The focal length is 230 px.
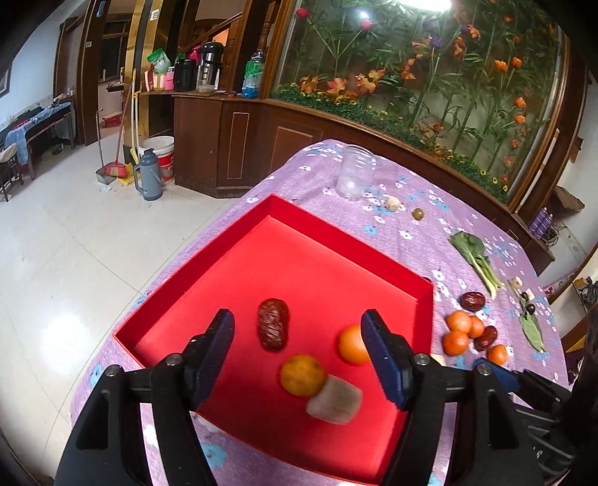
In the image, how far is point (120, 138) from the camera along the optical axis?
1354 mm

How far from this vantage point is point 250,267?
0.759 ft

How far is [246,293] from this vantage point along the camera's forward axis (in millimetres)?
209

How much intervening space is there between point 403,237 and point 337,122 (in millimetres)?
1043

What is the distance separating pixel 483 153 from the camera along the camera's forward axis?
1.000 m

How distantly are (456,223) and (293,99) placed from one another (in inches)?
45.86

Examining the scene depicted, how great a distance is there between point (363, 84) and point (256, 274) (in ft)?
4.207

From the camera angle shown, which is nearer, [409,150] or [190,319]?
[190,319]

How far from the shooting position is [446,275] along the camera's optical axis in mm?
320

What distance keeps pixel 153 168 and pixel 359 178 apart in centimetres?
146.7

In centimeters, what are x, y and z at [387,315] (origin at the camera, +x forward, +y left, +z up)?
(23.7, -9.9, -7.1)

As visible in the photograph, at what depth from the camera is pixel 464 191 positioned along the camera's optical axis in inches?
43.75

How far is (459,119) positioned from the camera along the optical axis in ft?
3.108

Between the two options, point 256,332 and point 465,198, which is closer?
point 256,332

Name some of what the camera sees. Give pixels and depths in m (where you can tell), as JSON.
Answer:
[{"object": "clear plastic cup", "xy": [354, 172]}, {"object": "pale chunk", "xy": [334, 400], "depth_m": 0.134}, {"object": "red tray", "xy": [373, 261], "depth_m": 0.267}, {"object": "dark red date", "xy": [272, 329], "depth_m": 0.171}, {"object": "small olive", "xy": [418, 214], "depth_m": 0.422}]

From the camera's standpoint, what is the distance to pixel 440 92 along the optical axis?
0.884 meters

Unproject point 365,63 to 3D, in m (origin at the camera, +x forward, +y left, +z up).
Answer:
(0.913, -0.374, 1.046)

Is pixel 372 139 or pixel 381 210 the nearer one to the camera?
pixel 381 210
